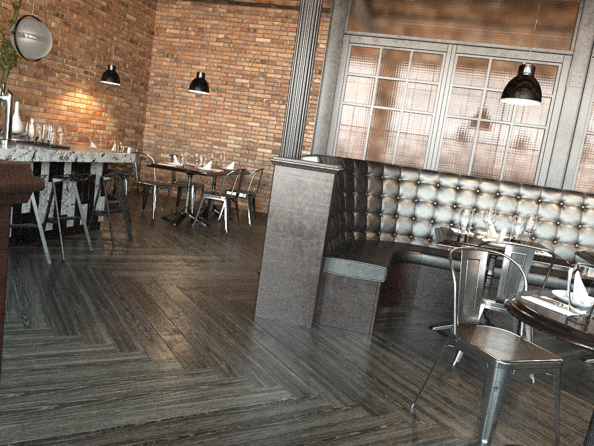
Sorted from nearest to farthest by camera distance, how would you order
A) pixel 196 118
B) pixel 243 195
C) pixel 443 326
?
pixel 443 326, pixel 243 195, pixel 196 118

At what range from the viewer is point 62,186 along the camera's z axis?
5.10m

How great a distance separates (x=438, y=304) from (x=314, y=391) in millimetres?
2093

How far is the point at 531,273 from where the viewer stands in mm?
4207

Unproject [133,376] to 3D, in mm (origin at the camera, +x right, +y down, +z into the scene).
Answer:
(-815, 763, 2569)

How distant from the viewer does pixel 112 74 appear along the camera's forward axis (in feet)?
24.8

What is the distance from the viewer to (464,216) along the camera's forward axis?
12.5 feet

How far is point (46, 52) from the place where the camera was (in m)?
4.60

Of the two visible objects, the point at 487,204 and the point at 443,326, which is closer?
the point at 443,326

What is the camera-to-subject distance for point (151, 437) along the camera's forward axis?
2081 mm

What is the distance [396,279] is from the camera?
4423 mm

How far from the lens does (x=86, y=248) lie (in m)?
4.95

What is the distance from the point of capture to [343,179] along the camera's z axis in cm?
445

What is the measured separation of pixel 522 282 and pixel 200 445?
7.03 feet

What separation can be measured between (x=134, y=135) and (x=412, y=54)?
584 centimetres

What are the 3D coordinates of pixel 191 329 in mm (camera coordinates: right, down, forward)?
(-676, 680, 3285)

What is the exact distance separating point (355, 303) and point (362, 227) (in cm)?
117

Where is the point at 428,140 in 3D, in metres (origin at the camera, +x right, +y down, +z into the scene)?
(1.35, -0.84, 5.26)

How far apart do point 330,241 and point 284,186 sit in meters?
0.62

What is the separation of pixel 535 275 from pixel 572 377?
3.29 ft

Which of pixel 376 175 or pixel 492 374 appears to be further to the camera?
pixel 376 175

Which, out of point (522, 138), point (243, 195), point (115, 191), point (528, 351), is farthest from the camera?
point (115, 191)

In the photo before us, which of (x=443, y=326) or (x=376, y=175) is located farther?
(x=376, y=175)
